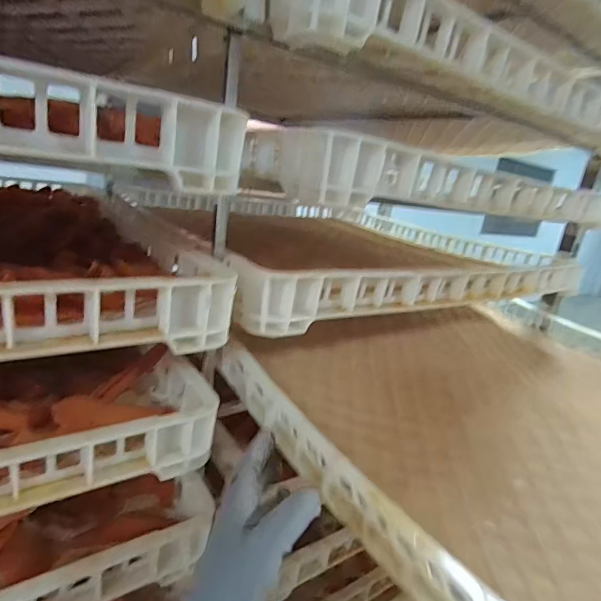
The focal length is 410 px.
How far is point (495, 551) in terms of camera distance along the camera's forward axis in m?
0.351

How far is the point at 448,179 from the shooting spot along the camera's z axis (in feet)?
1.430

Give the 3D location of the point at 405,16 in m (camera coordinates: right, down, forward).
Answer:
(0.089, -0.242, 0.346)

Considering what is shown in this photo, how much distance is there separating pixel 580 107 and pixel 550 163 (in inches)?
11.41

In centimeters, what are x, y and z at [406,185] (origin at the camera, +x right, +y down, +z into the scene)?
(10.4, -11.2, 39.7)

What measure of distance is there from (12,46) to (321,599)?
78.3 centimetres

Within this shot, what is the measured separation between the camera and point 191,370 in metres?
0.427

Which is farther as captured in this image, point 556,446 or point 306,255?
point 306,255

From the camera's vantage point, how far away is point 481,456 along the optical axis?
1.488 feet

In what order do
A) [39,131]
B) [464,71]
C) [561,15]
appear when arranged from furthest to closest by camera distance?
[561,15]
[464,71]
[39,131]

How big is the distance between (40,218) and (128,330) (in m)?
0.381

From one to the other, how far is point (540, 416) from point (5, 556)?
0.595m

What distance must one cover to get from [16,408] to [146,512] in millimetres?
180

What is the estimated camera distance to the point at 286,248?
0.720 m

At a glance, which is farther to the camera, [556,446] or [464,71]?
[556,446]

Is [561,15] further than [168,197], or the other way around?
[168,197]

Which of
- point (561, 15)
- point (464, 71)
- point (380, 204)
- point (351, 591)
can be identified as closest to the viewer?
point (464, 71)

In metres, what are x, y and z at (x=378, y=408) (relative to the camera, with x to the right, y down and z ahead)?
(0.097, 0.133, 0.502)

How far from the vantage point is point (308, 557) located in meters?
0.520

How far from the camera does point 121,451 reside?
0.336 m

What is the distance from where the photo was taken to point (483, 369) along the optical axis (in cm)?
60.6

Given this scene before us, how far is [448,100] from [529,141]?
0.271m

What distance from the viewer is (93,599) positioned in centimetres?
34.9
